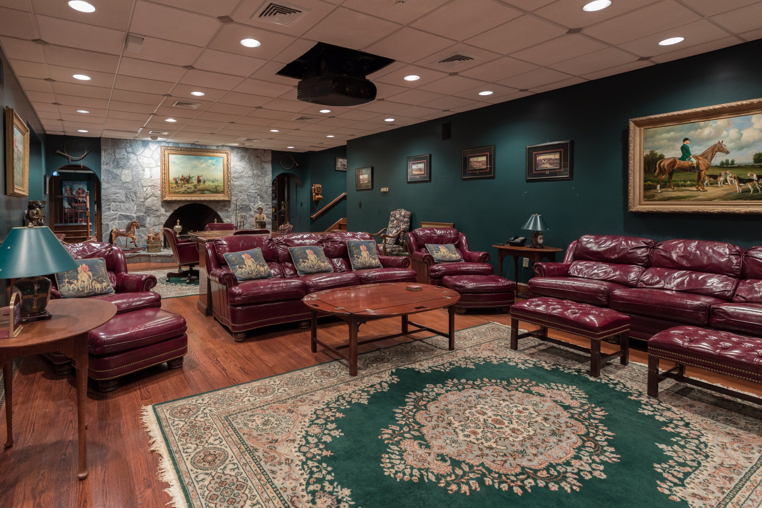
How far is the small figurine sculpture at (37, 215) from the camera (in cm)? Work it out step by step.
Edges: (36, 200), (36, 226)
Physical size: about 33.1 cm
Apparent size = 226 - 200 = 26 px
Focal length: about 420 px
Depth = focal length * physical size / apparent size = 420 * 33.1 / 26 = 534.7 cm
